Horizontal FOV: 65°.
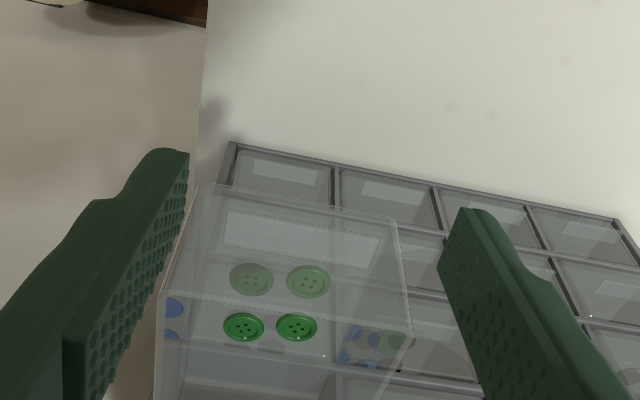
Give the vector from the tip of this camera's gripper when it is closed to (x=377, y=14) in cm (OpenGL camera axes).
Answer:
(4.5, 14.6, -24.3)

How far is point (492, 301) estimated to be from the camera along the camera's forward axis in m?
0.11

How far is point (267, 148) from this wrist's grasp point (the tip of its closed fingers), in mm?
327

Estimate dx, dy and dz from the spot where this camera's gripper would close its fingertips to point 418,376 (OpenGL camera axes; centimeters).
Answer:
(6.0, -10.7, -16.0)

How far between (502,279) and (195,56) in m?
1.00

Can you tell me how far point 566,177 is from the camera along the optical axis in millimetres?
481

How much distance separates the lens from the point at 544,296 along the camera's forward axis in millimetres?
106

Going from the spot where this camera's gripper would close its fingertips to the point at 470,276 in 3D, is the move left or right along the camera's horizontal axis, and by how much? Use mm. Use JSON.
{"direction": "right", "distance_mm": 38}

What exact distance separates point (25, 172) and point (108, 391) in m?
0.34

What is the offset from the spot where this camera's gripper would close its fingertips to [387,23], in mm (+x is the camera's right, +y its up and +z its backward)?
(53, 141, -248)

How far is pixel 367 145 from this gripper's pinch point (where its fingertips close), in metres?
0.32

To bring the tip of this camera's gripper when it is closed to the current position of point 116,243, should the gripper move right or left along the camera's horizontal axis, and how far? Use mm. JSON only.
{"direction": "left", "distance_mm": 37}

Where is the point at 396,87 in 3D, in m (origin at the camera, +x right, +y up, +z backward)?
(0.065, 0.096, -0.427)

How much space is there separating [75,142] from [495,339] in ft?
2.39

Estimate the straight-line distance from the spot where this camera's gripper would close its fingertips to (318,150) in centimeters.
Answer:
32.5

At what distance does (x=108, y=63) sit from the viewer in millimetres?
914

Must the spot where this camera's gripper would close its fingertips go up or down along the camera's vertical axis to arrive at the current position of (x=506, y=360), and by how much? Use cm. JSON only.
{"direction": "down", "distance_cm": 3.1}

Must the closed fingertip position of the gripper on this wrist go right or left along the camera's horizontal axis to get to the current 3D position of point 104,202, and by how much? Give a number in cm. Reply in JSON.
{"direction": "left", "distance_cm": 4.4}

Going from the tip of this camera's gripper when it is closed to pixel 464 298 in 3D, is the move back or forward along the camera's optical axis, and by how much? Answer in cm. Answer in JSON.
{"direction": "back", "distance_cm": 2.0}

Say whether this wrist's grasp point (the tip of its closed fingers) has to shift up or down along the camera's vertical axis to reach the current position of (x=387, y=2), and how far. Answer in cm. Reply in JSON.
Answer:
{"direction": "up", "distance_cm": 15.3}
